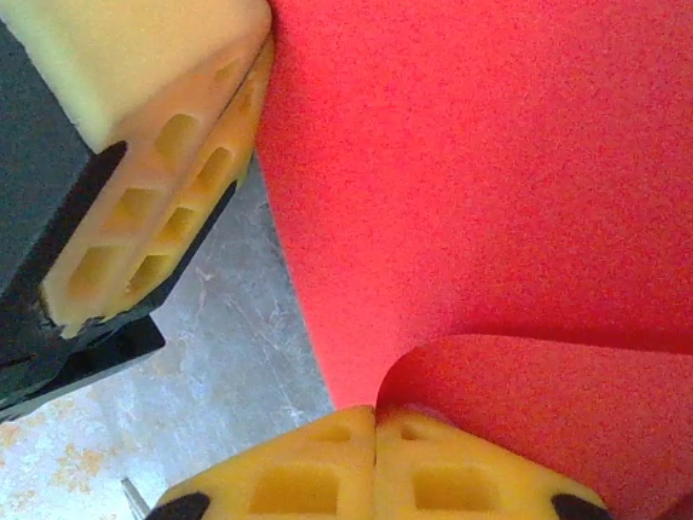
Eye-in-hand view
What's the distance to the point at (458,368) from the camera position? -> 0.080 metres
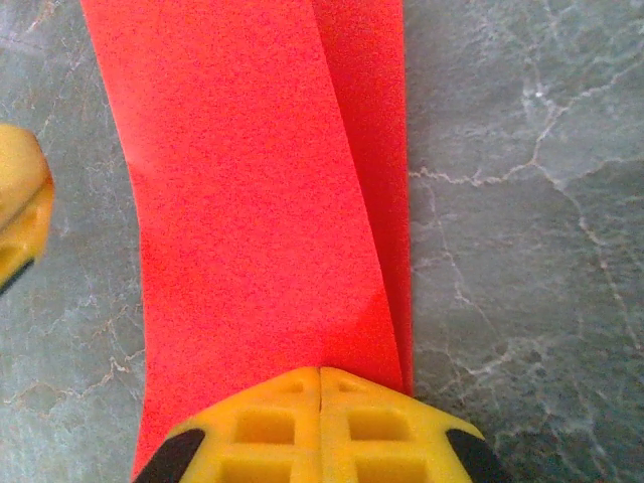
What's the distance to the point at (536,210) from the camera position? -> 0.064 metres
